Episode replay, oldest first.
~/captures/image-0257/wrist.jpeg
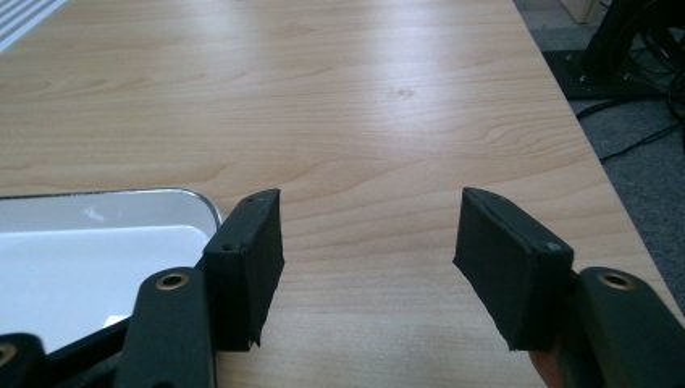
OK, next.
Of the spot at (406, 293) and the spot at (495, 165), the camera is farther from the spot at (495, 165).
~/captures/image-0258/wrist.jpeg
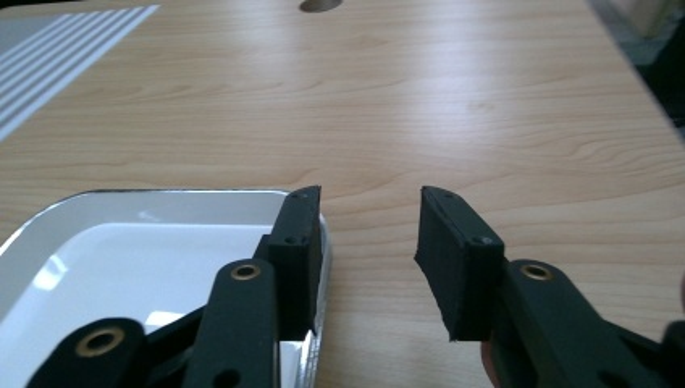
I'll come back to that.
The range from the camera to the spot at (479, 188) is 7 inches.
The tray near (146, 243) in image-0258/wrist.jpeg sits 7 inches from the camera.
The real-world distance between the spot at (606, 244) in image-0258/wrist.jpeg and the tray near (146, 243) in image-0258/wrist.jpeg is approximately 9 inches.
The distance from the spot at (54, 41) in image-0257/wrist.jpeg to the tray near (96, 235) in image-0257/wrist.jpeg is 11 inches.
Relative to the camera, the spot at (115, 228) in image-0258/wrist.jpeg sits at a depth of 8 inches.
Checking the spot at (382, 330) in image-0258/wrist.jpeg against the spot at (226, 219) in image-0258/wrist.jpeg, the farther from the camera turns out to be the spot at (226, 219) in image-0258/wrist.jpeg.
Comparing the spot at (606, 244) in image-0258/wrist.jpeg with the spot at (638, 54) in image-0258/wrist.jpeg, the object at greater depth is the spot at (638, 54) in image-0258/wrist.jpeg.
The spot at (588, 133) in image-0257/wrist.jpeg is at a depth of 43 inches.
